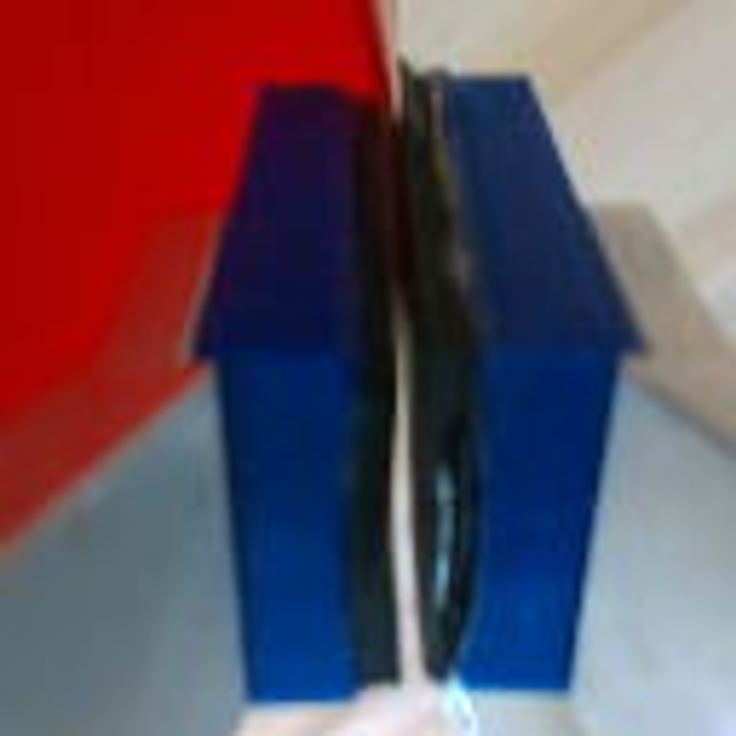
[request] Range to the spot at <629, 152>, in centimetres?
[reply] The camera is 26.3 centimetres from the spot at <629, 152>.
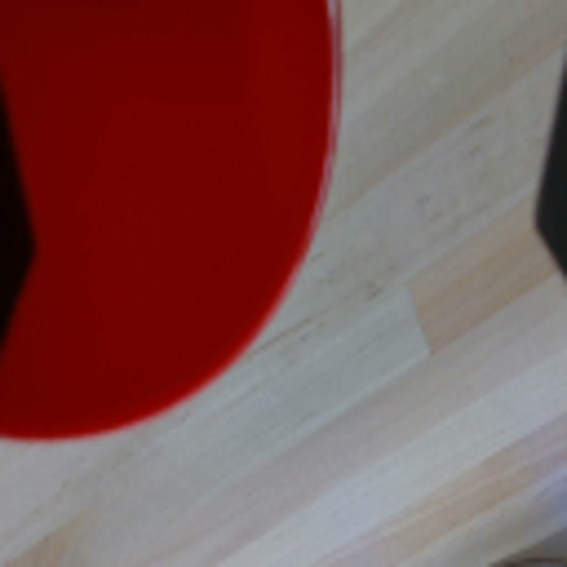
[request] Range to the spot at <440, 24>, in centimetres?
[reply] The camera is 15.1 centimetres from the spot at <440, 24>.
